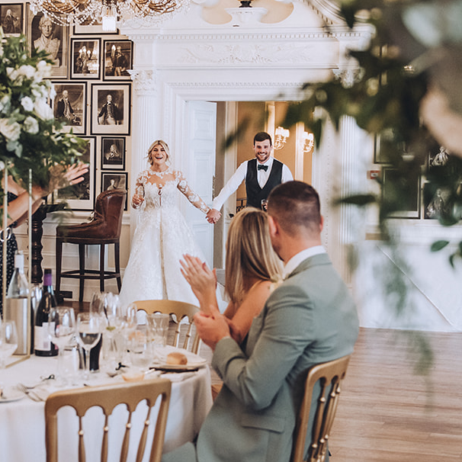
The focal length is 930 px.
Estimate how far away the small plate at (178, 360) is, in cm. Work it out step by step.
Edge pixels: (152, 363), (206, 364)
True size ≈ 23.9 cm
Size in pixels = √((206 − 152)² + (364 − 363)²) = 54 px
Distance = focal length × true size / size in pixels = 930 × 23.9 / 54 = 411.6 cm
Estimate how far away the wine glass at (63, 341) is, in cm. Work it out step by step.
Edge pixels: (63, 306), (63, 383)
True size ≈ 33.8 cm
Size in pixels = 383 − 306 = 77 px
Distance = focal length × true size / size in pixels = 930 × 33.8 / 77 = 408.2 cm
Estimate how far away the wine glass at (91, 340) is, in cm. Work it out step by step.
Edge pixels: (100, 313), (89, 373)
True size ≈ 25.4 cm
Size in pixels = √((100 − 89)² + (373 − 313)²) = 61 px
Distance = focal length × true size / size in pixels = 930 × 25.4 / 61 = 387.2 cm
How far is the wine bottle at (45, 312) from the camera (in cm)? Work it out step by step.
Edge pixels: (46, 268), (45, 356)
True size ≈ 40.9 cm
Size in pixels = √((46 − 45)² + (356 − 268)²) = 88 px
Distance = focal length × true size / size in pixels = 930 × 40.9 / 88 = 432.2 cm
